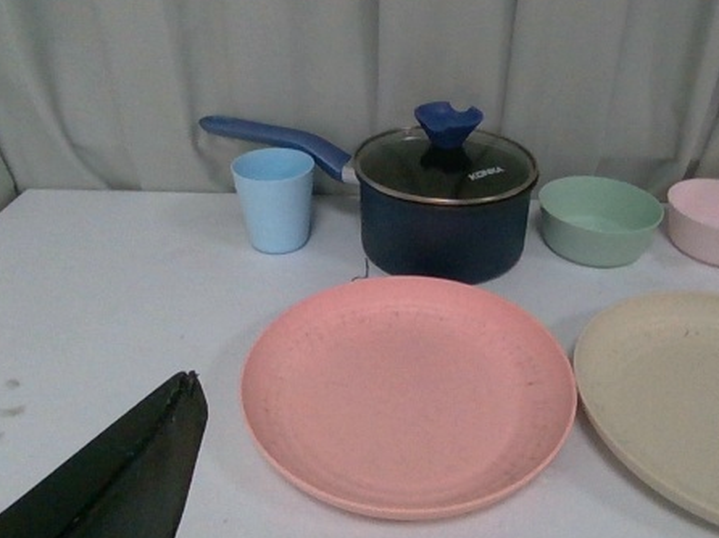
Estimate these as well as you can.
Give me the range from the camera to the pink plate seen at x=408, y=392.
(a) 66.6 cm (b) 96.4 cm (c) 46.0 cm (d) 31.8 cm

(c)

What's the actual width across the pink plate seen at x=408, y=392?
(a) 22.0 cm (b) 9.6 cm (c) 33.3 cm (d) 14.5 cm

(a)

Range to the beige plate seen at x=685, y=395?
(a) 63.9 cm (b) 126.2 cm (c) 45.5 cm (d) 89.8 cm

(c)

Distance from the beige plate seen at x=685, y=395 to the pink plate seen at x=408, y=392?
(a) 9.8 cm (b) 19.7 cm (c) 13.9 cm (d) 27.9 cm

(b)

